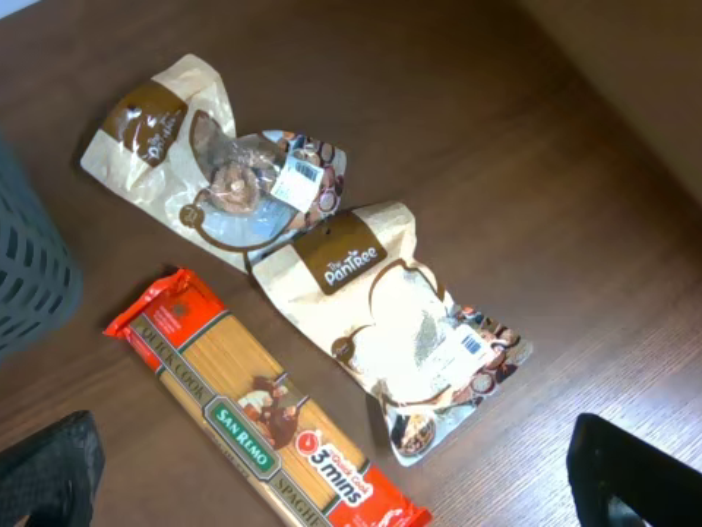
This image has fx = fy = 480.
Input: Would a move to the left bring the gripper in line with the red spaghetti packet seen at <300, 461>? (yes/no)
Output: yes
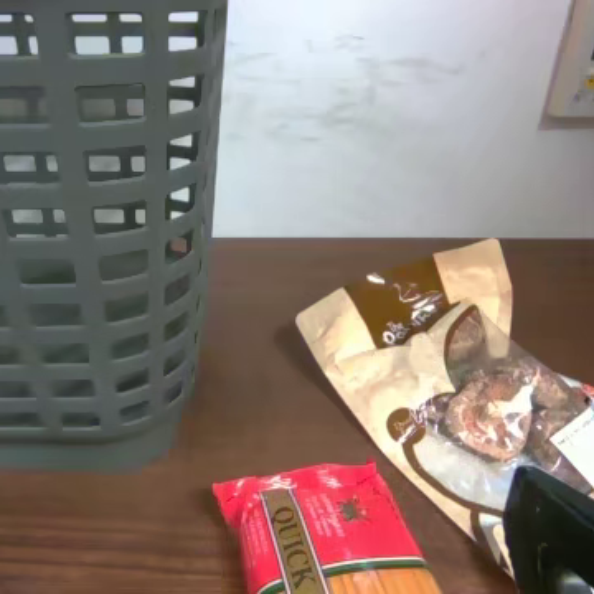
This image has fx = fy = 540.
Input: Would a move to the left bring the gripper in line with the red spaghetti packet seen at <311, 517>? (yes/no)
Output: no
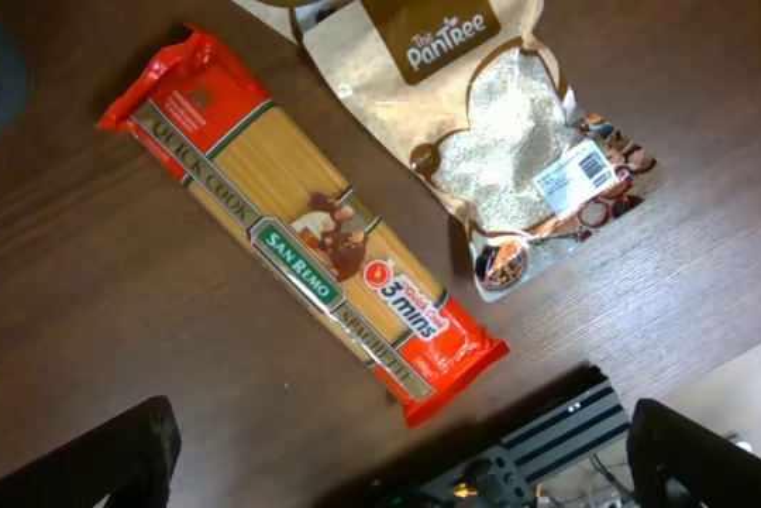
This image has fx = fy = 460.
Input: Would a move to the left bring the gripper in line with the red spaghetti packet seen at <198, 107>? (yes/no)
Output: yes
